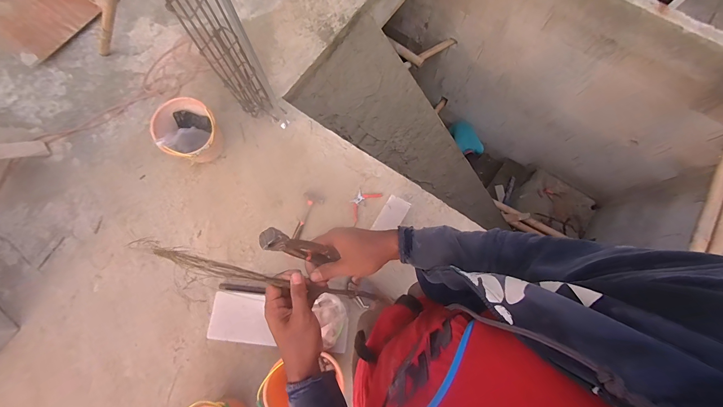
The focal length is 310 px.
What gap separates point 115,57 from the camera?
192.5 cm

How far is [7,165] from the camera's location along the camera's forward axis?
1.794 meters

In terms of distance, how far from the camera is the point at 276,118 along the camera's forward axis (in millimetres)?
1745

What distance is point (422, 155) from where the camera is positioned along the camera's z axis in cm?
267.2

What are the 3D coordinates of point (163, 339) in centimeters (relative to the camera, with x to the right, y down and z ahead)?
(-95.2, 65.4, 151.6)

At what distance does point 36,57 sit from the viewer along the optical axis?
1873 millimetres

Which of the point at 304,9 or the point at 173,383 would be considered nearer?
the point at 173,383

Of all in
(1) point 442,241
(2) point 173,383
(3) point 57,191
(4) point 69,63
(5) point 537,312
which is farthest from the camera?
(4) point 69,63

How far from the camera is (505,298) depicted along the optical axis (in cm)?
30.2

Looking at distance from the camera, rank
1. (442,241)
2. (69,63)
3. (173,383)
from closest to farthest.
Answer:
(442,241)
(173,383)
(69,63)

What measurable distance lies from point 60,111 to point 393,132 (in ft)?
6.886

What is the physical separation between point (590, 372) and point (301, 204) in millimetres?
1528

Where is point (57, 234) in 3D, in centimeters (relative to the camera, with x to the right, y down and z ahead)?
(-158.6, 16.0, 164.1)

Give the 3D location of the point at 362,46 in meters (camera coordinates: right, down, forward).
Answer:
(0.007, -1.038, 2.075)

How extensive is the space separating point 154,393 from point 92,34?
2209 mm

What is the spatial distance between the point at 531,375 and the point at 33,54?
282.2cm

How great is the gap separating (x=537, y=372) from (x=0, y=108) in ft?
9.687

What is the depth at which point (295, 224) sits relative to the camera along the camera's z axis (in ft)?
5.415

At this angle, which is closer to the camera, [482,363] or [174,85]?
[482,363]

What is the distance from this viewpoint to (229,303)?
1493 millimetres

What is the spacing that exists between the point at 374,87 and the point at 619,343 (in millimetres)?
2202

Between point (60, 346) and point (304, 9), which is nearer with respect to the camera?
point (60, 346)

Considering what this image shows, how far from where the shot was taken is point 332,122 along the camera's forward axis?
210.7cm
